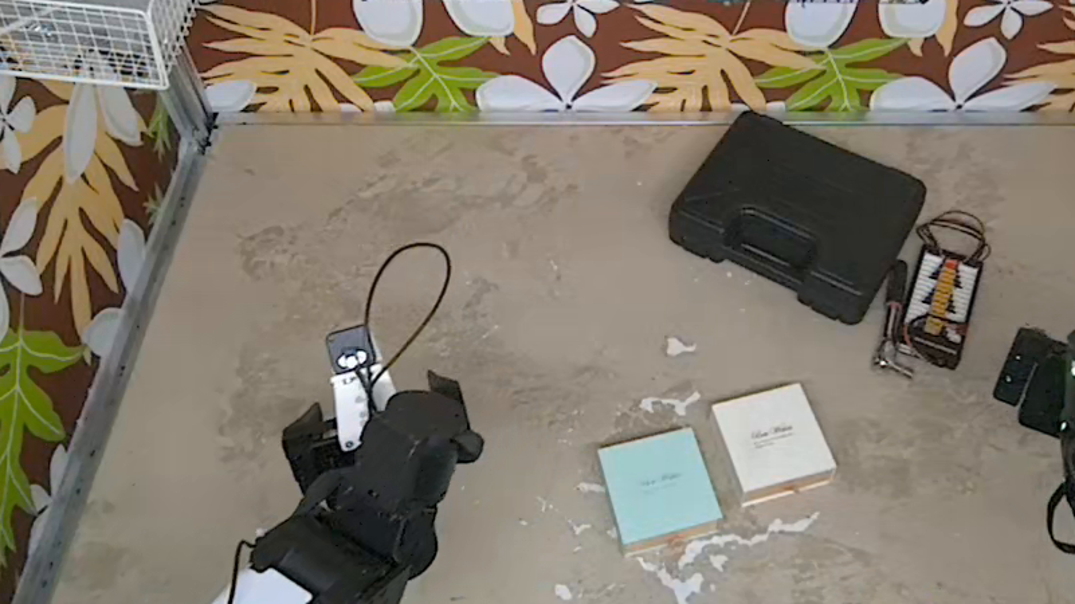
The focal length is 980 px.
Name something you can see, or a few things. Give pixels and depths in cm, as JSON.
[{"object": "white drawer jewelry box", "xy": [773, 439], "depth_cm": 92.4}, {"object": "metal ratchet wrench", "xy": [893, 355], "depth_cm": 100.3}, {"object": "black plastic tool case", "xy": [827, 222], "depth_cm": 106.4}, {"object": "yellow multimeter with leads", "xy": [945, 283], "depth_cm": 106.0}]
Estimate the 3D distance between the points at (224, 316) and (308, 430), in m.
0.36
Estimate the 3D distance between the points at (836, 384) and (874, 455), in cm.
8.0
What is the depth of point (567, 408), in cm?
98.0
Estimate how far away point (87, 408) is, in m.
1.03
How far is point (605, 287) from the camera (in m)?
1.07
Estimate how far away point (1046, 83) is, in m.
1.24
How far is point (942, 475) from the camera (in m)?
0.94
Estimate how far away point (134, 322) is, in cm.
109.8
